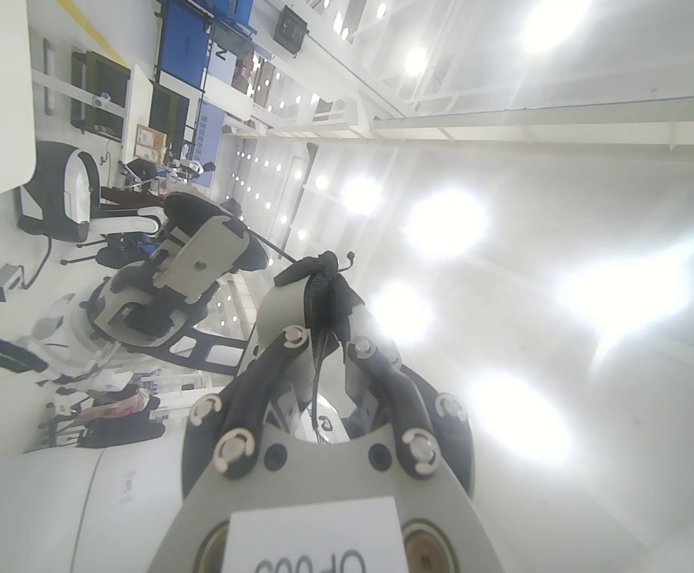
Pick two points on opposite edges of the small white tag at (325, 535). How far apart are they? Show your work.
Actual span ≈ 3.6 cm
Edges: (228, 535), (401, 535)
Span in the image = 401 - 228 = 173 px
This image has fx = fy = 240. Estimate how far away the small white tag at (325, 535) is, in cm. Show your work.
Depth = focal length × actual span / span in the image = 240 × 3.6 / 173 = 5.0 cm
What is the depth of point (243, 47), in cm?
496.4
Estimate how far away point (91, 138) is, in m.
2.59
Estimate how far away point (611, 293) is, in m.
3.06
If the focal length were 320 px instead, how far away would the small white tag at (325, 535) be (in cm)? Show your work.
Depth = focal length × actual span / span in the image = 320 × 3.6 / 173 = 6.7 cm
